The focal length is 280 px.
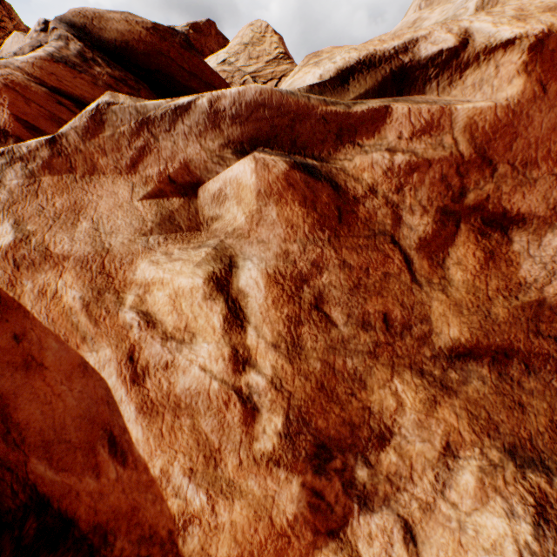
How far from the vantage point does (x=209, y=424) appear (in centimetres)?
338

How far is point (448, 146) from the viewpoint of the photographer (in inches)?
140

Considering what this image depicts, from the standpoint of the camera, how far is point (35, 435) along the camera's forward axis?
11.4 ft

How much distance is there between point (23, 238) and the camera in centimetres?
386

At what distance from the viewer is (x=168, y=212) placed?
425cm

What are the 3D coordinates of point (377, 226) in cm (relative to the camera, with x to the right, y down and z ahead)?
(131, -69, 371)

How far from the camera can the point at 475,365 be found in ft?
11.9

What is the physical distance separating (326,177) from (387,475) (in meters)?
3.84

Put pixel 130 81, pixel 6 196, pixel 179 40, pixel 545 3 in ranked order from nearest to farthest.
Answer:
pixel 545 3 < pixel 6 196 < pixel 130 81 < pixel 179 40

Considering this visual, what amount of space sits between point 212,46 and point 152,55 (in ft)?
195

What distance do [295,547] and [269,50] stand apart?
48376 millimetres

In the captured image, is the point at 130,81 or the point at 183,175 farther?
the point at 130,81

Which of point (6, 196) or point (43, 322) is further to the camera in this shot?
point (6, 196)

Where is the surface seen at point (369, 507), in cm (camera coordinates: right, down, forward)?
(110, 279, 338)

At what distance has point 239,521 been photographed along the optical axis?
321cm

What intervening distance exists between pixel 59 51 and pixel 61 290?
8.87 m

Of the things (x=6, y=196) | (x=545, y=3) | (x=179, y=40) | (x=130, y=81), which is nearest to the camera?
(x=545, y=3)

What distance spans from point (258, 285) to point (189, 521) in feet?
9.40

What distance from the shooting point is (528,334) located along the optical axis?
12.1 ft

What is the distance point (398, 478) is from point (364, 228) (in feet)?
10.2

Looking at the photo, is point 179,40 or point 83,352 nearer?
point 83,352

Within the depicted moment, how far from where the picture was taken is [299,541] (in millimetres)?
3271

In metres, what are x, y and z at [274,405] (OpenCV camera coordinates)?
(-0.05, 1.51, 3.33)
